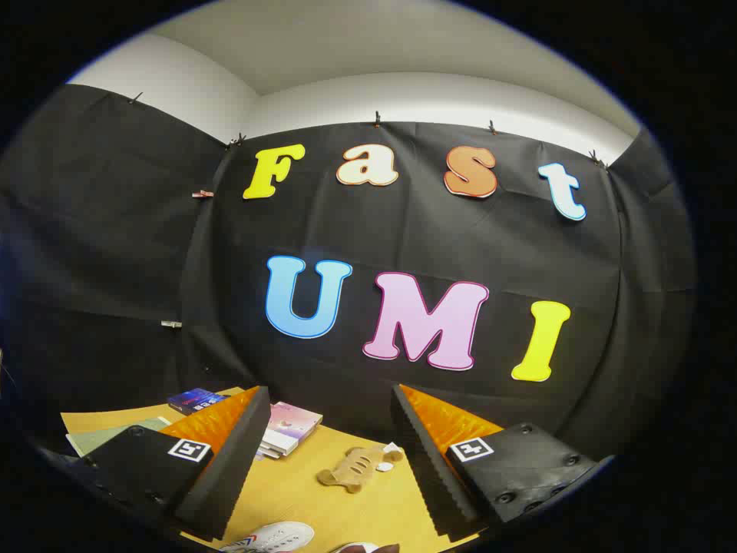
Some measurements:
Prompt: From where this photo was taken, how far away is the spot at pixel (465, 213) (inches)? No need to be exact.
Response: Approx. 31 inches.

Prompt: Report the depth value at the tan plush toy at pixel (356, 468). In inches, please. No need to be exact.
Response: Approx. 17 inches.

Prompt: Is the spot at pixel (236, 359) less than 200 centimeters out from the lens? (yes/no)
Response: Yes.

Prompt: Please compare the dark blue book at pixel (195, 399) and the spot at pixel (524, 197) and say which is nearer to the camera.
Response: The dark blue book at pixel (195, 399).

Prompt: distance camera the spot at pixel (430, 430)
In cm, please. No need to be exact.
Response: Approx. 9 centimeters.

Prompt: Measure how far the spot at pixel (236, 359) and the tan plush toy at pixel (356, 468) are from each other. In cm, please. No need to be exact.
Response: Approx. 77 centimeters.

